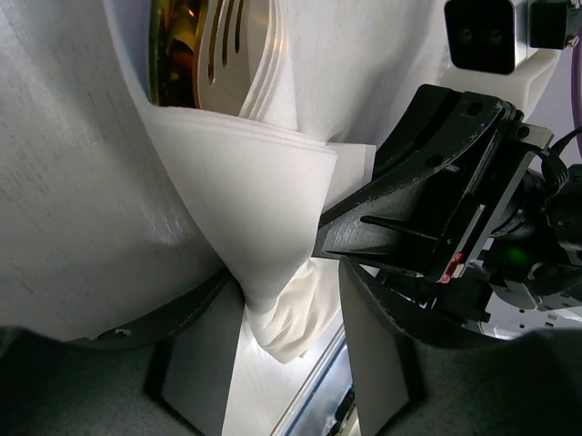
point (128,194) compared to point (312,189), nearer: point (128,194)
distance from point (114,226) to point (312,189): 0.061 meters
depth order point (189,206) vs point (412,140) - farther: point (412,140)
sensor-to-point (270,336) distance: 0.165 meters
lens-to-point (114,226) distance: 0.096 meters
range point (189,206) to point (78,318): 0.042 meters
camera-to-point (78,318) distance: 0.100 meters
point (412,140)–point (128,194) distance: 0.158 meters
